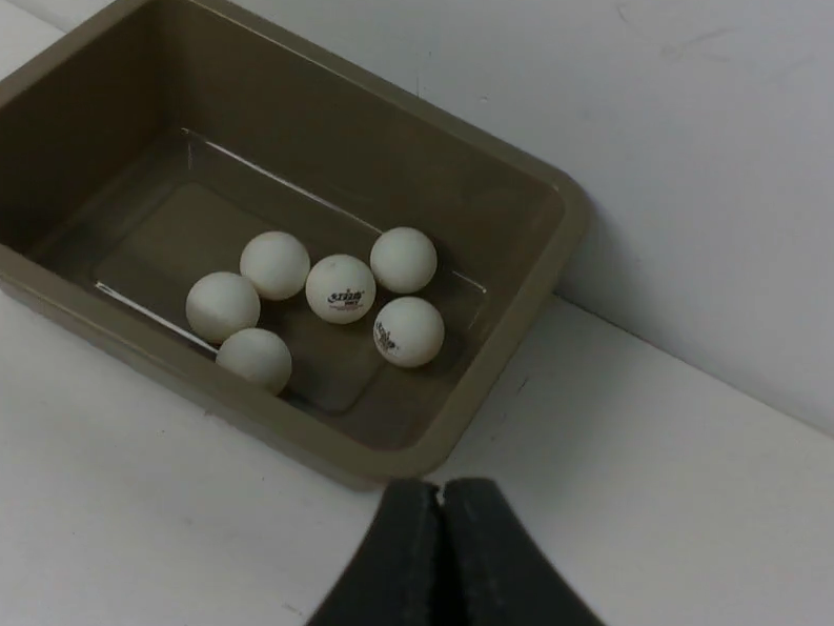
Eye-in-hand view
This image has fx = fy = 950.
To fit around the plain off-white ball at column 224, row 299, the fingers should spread 1.5 inches.
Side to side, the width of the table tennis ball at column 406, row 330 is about 1.5 inches.
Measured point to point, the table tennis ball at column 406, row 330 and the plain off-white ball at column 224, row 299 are 3.9 inches apart.
